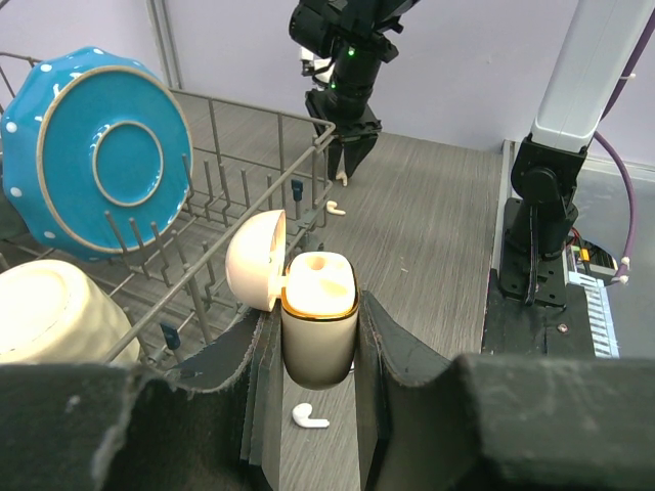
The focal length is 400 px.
What depth does the camera see pixel [552, 295] at? (in cm) A rough figure will do. Answer in JSON.
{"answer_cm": 44}
What's the camera's distance to pixel [433, 364]? (in cm) A rough figure will do. Answer in JSON.
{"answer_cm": 8}
Is pixel [303, 413] out past 20 cm from the camera? Answer in JSON.
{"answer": true}
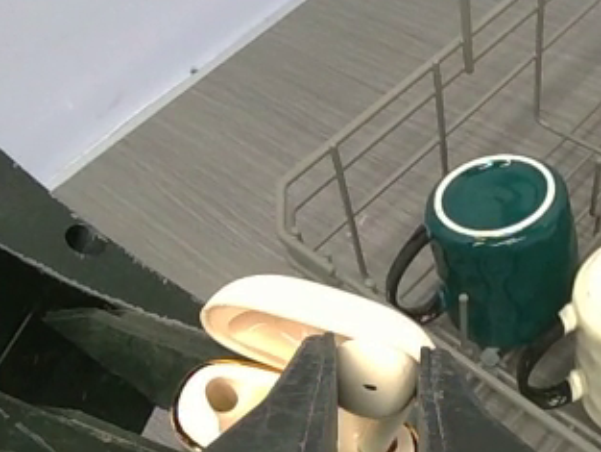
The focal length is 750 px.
What depth does the camera see pixel [24, 114] at? (in cm) A rough figure will do. Answer in JSON.
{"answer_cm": 71}
What's the camera's distance to pixel [423, 43]? (in cm) A rough figure will do. Answer in JSON.
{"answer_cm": 71}
Is pixel [511, 356] out past 30 cm from the camera? Answer in JSON.
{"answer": true}
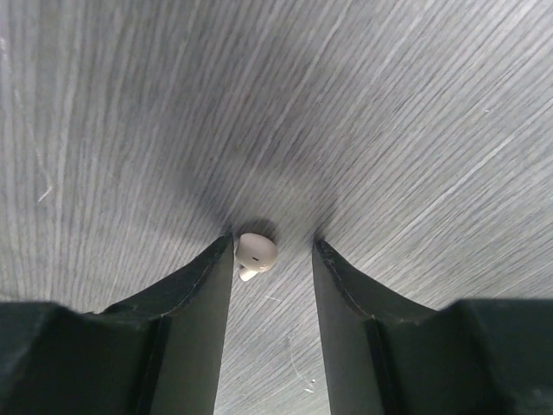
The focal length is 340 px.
What depth does the camera see pixel [49, 313] at? (in cm) A rough figure will do. Answer in JSON.
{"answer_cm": 3}
What's the camera's distance to pixel [520, 283]? (in cm) A rough figure will do. Answer in JSON.
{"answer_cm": 16}
Is pixel [250, 359] out past 10 cm from the camera? Answer in JSON.
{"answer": true}
